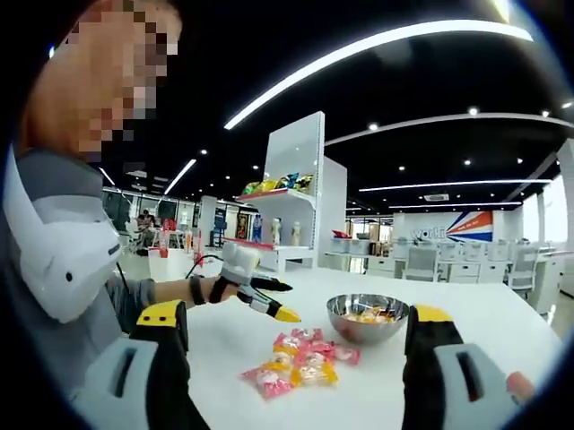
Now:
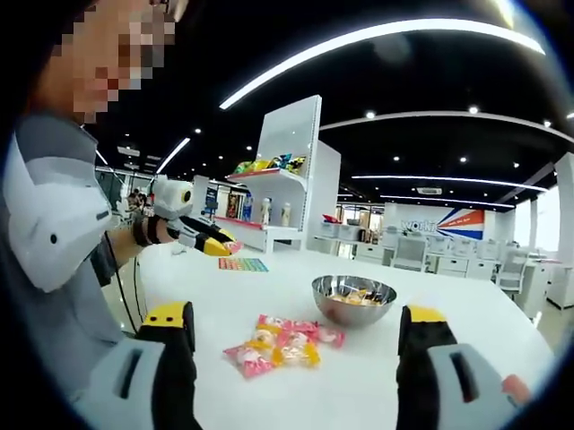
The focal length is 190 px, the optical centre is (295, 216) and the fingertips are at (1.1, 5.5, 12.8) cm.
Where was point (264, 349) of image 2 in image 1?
[282, 371]
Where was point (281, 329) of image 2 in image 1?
[297, 350]
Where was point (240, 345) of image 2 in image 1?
[258, 367]
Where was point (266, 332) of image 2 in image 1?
[284, 354]
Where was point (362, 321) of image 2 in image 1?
[377, 337]
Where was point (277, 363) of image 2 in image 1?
[296, 383]
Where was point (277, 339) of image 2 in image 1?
[294, 360]
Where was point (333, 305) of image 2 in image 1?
[348, 324]
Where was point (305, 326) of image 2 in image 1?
[321, 346]
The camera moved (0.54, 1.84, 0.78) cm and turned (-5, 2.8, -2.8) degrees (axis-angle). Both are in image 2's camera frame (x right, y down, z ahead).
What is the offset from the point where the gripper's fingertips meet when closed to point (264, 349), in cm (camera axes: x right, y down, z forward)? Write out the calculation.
In image 1: (282, 371)
Lens distortion: too large to triangulate
Depth by eye ≈ 25.2 cm
Right of the camera ≈ -5.1 cm
Down from the camera ≈ 22.1 cm
Offset = (right, down, depth) - fingertips = (-5.1, 22.1, 25.2) - (1.1, 5.5, 12.8) = (-6.2, 16.6, 12.4) cm
Between the fingers? no
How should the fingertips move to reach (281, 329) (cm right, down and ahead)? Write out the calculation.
In image 1: (297, 350)
Lens distortion: too large to triangulate
Depth by eye ≈ 31.9 cm
Right of the camera ≈ -2.7 cm
Down from the camera ≈ 21.9 cm
Offset = (right, down, depth) - fingertips = (-2.7, 21.9, 31.9) - (1.1, 5.5, 12.8) = (-3.8, 16.4, 19.1) cm
Between the fingers? no
